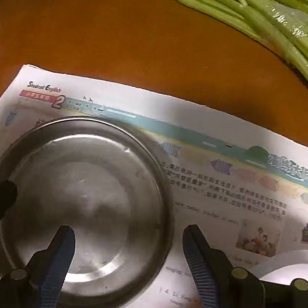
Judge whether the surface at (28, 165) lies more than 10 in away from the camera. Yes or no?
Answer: No
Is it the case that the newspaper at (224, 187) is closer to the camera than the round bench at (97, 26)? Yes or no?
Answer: Yes
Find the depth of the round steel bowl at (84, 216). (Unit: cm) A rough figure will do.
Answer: 15
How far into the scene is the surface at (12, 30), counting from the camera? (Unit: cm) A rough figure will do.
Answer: 24
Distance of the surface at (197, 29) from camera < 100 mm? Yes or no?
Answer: No
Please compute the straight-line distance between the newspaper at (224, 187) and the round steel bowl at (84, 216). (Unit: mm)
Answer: 102
